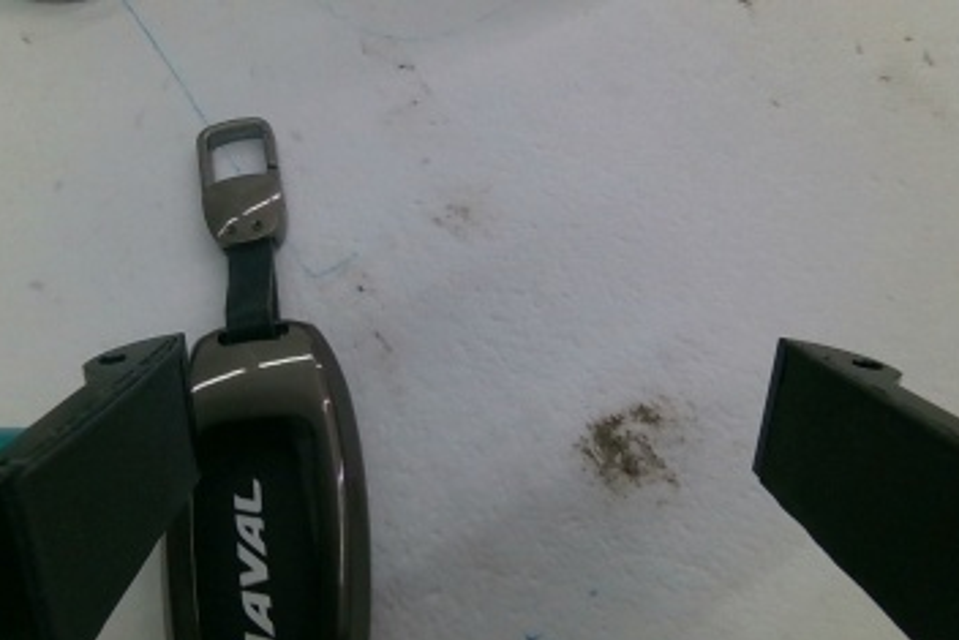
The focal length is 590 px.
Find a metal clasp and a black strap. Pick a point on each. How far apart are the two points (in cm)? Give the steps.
Metal clasp: pixel (241, 197), depth ≈ 15.3 cm
Black strap: pixel (249, 306), depth ≈ 13.8 cm
Offset across the image ≈ 2.9 cm
Depth offset = 15.3 − 13.8 = 1.5 cm
Total distance = √(offset across the image² + depth offset²) = √(2.9² + 1.5²) = 3.3 cm
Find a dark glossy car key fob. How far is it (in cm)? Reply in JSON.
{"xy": [271, 532], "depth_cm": 12.2}
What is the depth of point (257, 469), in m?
0.12
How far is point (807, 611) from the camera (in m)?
0.13
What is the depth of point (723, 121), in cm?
17.5
